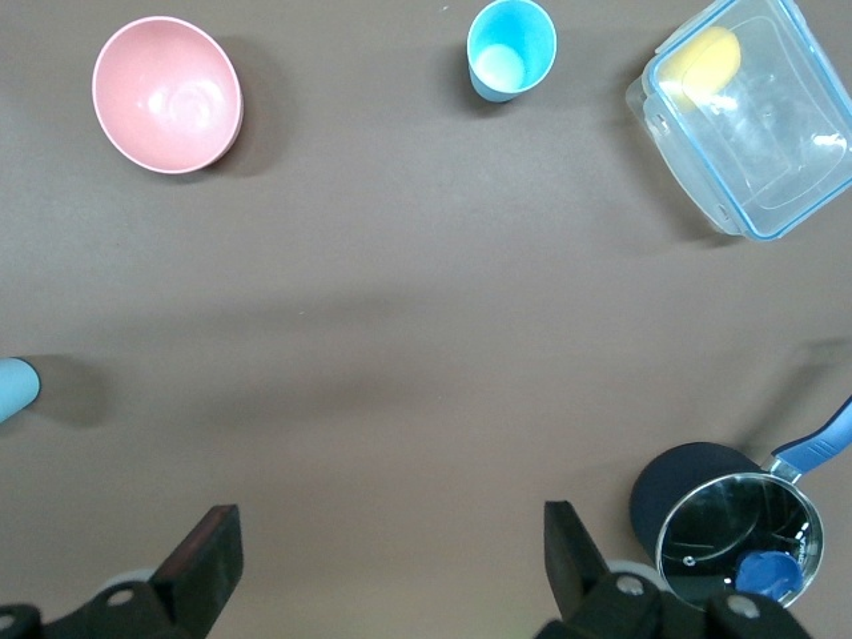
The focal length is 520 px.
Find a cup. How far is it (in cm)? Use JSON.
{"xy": [19, 378], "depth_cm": 53.8}
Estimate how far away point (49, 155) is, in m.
0.526
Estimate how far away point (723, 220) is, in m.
0.484
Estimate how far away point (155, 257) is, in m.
0.546
